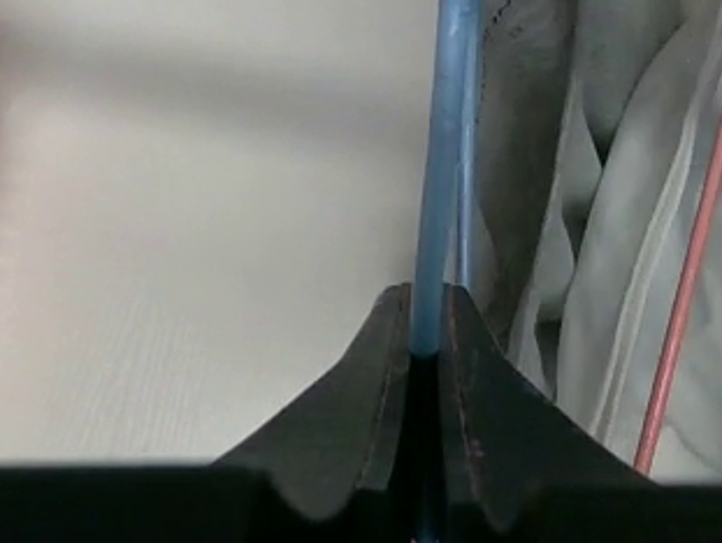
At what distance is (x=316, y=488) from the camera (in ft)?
0.245

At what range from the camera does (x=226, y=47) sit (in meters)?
0.569

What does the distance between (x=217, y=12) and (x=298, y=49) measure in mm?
58

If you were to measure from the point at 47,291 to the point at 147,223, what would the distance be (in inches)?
2.73

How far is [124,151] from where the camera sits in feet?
1.845

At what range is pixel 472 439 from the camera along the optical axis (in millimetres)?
87

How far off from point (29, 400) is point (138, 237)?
11.1 cm

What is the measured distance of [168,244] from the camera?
55.1 centimetres

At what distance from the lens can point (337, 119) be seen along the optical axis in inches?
21.91

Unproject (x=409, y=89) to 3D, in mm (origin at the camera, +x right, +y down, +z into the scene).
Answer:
(31, -114, 557)

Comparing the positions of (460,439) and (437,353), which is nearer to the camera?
(460,439)

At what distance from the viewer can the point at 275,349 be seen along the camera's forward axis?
53.6cm

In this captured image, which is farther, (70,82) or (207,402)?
(70,82)

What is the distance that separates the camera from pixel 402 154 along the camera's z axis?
55.0 centimetres

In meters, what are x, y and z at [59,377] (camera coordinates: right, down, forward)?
(-0.173, 0.060, 0.542)

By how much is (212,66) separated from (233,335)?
169 mm

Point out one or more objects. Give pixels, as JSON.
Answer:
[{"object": "white garment", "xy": [676, 240]}, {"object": "thin blue hanger", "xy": [449, 54]}]

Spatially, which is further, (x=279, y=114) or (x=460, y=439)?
(x=279, y=114)
